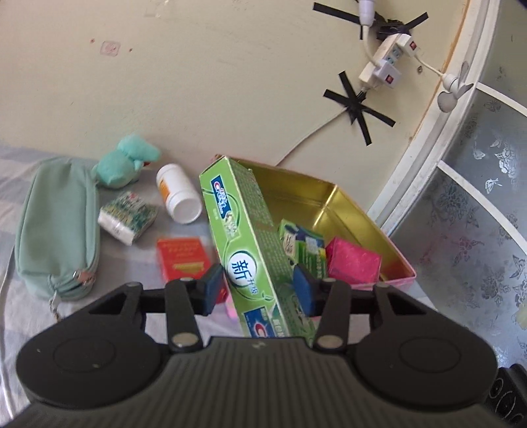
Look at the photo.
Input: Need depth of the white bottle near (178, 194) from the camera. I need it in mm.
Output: 329 mm
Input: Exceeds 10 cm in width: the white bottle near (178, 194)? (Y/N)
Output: N
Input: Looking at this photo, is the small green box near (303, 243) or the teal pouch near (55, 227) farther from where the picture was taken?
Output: the small green box
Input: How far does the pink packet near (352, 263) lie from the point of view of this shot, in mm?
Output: 356 mm
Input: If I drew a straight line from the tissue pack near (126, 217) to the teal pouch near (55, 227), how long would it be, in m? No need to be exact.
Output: 0.09 m
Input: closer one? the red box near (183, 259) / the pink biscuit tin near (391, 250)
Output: the red box
